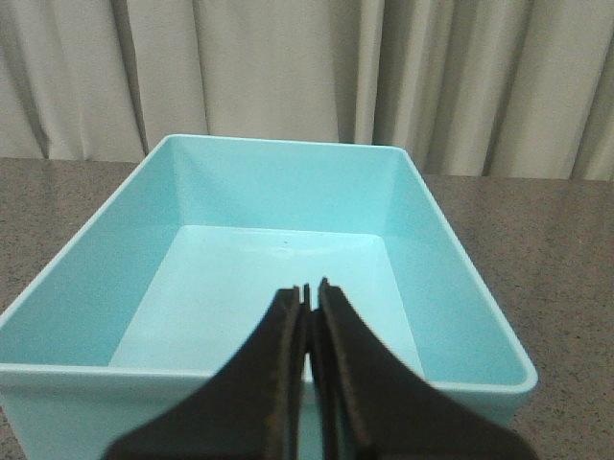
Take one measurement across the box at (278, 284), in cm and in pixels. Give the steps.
True span ≈ 24.5 cm
Endpoints: (8, 308), (473, 267)
Apparent span = sqrt((473 - 8)^2 + (308 - 267)^2) = 467 px
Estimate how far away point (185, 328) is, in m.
0.363
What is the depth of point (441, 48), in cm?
63.3
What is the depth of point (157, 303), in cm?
38.7
